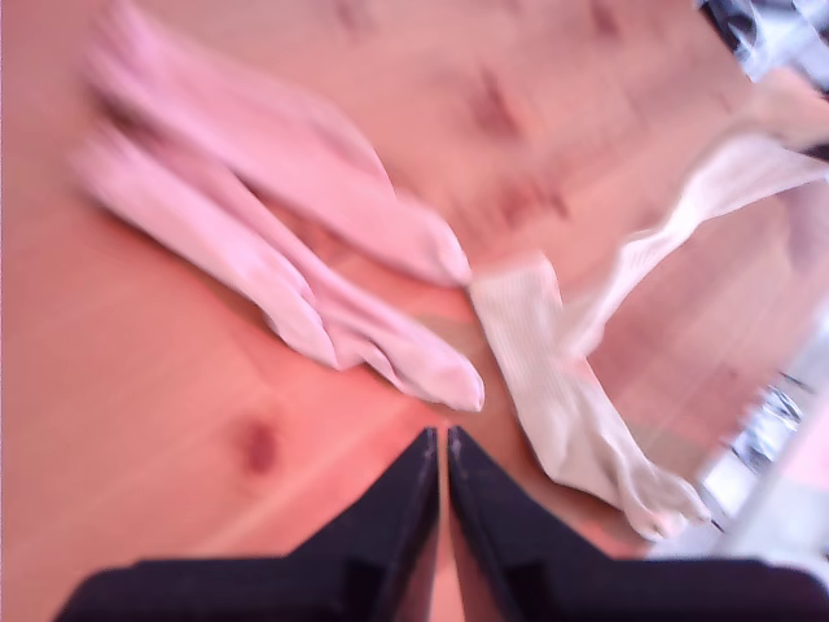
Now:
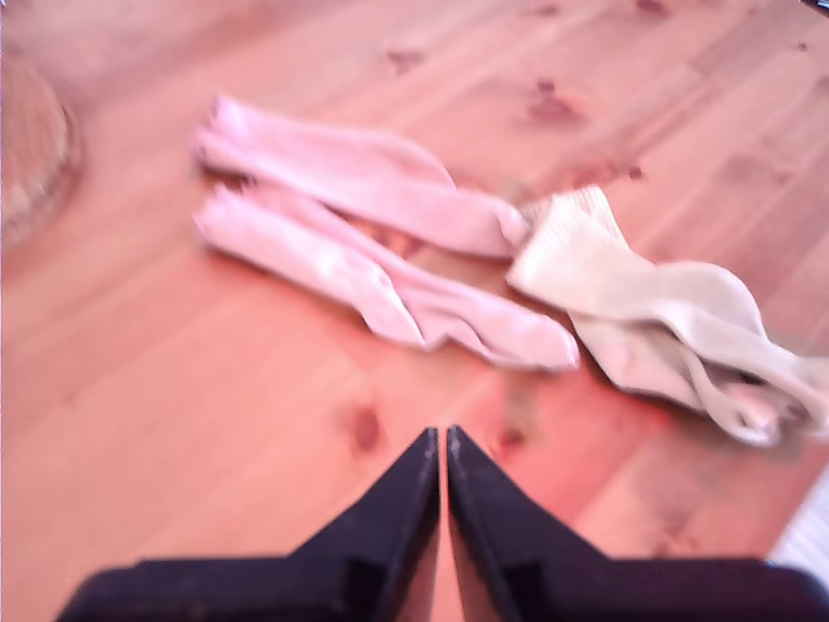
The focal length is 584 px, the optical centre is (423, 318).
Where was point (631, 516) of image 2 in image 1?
hidden
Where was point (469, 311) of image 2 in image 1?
[386, 338]
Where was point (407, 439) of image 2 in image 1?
[303, 463]
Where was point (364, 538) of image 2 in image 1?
on the gripper
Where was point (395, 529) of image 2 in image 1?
on the gripper
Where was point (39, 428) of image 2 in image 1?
out of view
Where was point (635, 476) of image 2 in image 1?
hidden
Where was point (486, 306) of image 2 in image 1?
[404, 335]
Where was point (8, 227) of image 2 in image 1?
out of view
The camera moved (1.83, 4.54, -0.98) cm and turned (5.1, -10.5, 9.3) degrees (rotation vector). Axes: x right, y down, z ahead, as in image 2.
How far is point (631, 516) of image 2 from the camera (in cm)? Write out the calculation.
Same point in image 1: hidden, so can't triangulate
Estimated depth ≈ 32.8 cm
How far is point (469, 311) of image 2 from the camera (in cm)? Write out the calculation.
Same point in image 1: (386, 338)
Lens distortion: small
With the camera's turn undone = (386, 338) rotated by (-5.1, 10.5, -9.3) degrees = (501, 388)
Disparity in y = 388 - 311 = 77 px
Pixels from centre = 388 - 318 = 70 px
Depth = (focal length × move down - pixels from centre × move ahead) / disparity = (584 × 4.54 - 70 × (-0.98)) / 77 = (2651.36 - (-68.6)) / 77 = 2719.96 / 77 = 35.3 cm
